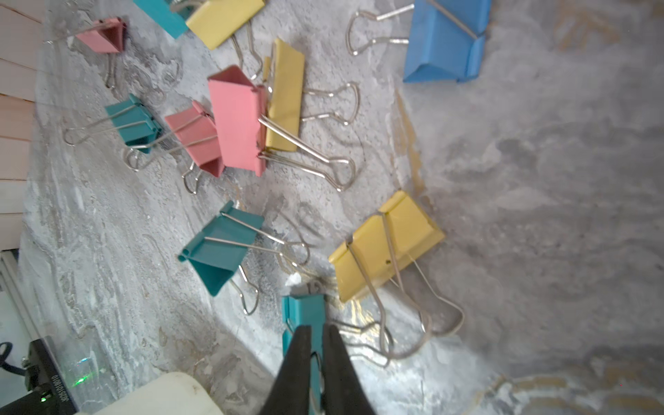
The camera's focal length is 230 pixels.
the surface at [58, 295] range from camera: 322 mm.
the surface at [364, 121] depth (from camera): 118 mm.
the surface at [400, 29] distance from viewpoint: 108 mm.
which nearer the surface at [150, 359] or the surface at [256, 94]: The surface at [256, 94].
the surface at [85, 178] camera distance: 271 mm.
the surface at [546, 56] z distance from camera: 86 mm.
